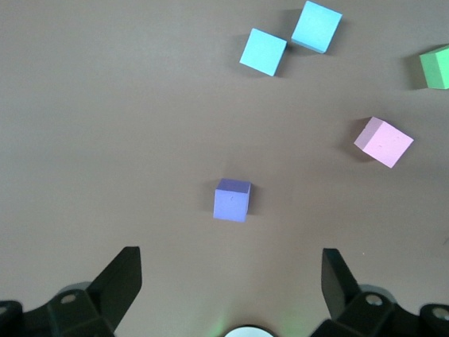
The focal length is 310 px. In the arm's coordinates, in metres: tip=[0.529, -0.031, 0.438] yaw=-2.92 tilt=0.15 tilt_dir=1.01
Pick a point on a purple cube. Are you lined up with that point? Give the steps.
Purple cube: pixel (233, 193)
Spot straight below the gripper: (270, 137)
Gap right in the picture ≈ -0.066 m
Gap up in the picture ≈ -0.097 m
Picture right, in the arm's axes = (cos(yaw), sin(yaw)) = (cos(-2.92), sin(-2.92)) = (-0.976, -0.220)
Picture up, in the arm's axes = (-sin(yaw), cos(yaw)) = (0.220, -0.976)
Move = gap right · picture right + gap up · picture up = -0.066 · (-0.976, -0.220) + (-0.097) · (0.220, -0.976) = (0.043, 0.109) m
New position = tip + move = (0.529, -0.031) + (0.043, 0.109) = (0.572, 0.078) m
Length of the move = √(0.043² + 0.109²) = 0.117 m
Lined up (within 0.02 m)? 0.117 ≥ 0.02, so no
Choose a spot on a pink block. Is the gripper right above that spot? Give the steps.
Pink block: pixel (379, 140)
Spot straight below the gripper: (270, 137)
Gap right in the picture ≈ 0.187 m
Gap up in the picture ≈ 0.005 m
Picture right, in the arm's axes = (cos(yaw), sin(yaw)) = (cos(-2.92), sin(-2.92)) = (-0.976, -0.220)
Picture up, in the arm's axes = (-sin(yaw), cos(yaw)) = (0.220, -0.976)
Move = gap right · picture right + gap up · picture up = 0.187 · (-0.976, -0.220) + 0.005 · (0.220, -0.976) = (-0.181, -0.046) m
New position = tip + move = (0.529, -0.031) + (-0.181, -0.046) = (0.348, -0.077) m
Length of the move = √((-0.181)² + (-0.046)²) = 0.187 m
Lined up (within 0.02 m)? 0.187 ≥ 0.02, so no
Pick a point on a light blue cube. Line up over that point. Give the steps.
Light blue cube: pixel (317, 23)
Spot straight below the gripper: (270, 137)
Gap right in the picture ≈ 0.079 m
Gap up in the picture ≈ 0.193 m
Picture right, in the arm's axes = (cos(yaw), sin(yaw)) = (cos(-2.92), sin(-2.92)) = (-0.976, -0.220)
Picture up, in the arm's axes = (-sin(yaw), cos(yaw)) = (0.220, -0.976)
Move = gap right · picture right + gap up · picture up = 0.079 · (-0.976, -0.220) + 0.193 · (0.220, -0.976) = (-0.035, -0.206) m
New position = tip + move = (0.529, -0.031) + (-0.035, -0.206) = (0.494, -0.237) m
Length of the move = √((-0.035)² + (-0.206)²) = 0.209 m
Lined up before moving (within 0.02 m)? 0.209 ≥ 0.02, so no
